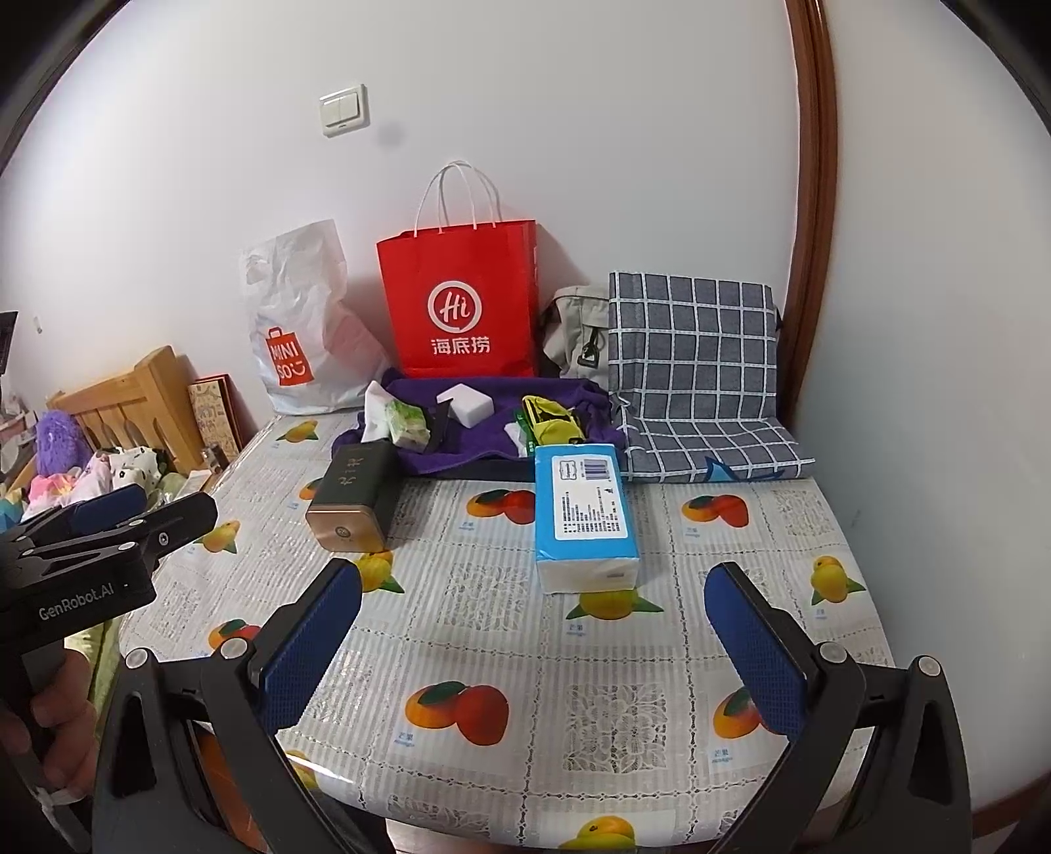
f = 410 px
Of the blue-and-white box seen at [585, 538] and the grey checked cushion seen at [691, 345], the narrower object in reality is the blue-and-white box.
The grey checked cushion seen at [691, 345] is the target; the vertical direction the blue-and-white box seen at [585, 538] needs to travel in the image is up.
Vertical direction in the photo, the grey bag seen at [575, 318] to the blue-and-white box seen at [585, 538]: down.
toward the blue-and-white box seen at [585, 538], the camera-relative depth direction for the grey checked cushion seen at [691, 345]: closer
toward the blue-and-white box seen at [585, 538], the camera-relative depth direction for the grey bag seen at [575, 318]: closer
